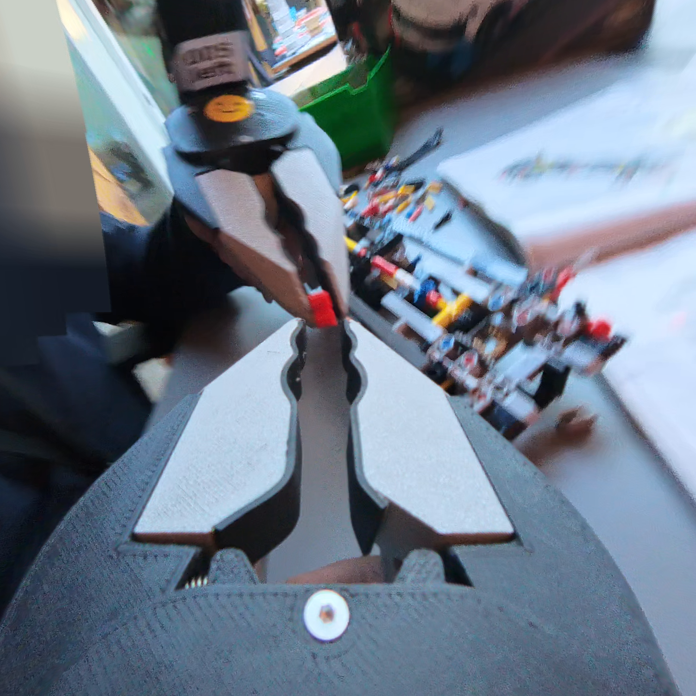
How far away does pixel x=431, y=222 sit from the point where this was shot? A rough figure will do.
About 38 centimetres.

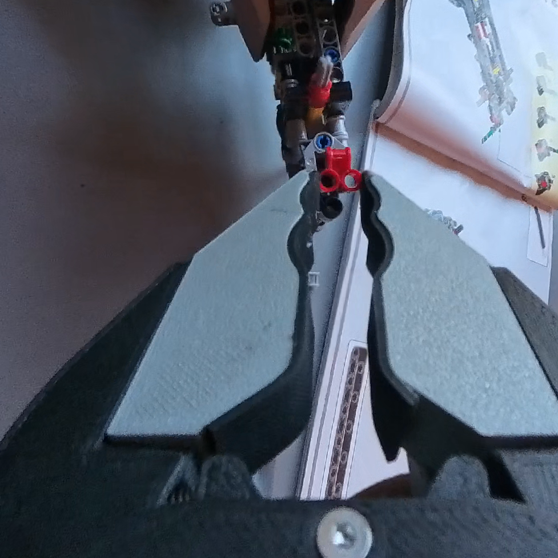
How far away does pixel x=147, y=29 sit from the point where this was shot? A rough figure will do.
About 23 centimetres.

